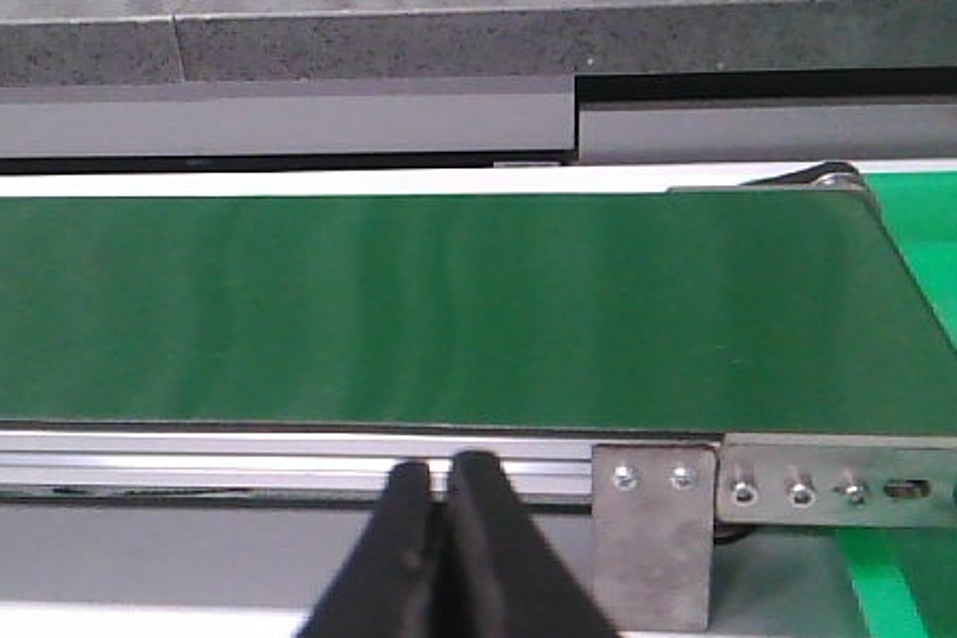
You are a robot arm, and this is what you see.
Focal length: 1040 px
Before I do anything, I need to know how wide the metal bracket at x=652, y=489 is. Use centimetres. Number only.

3.2

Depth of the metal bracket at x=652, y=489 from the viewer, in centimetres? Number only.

28.7

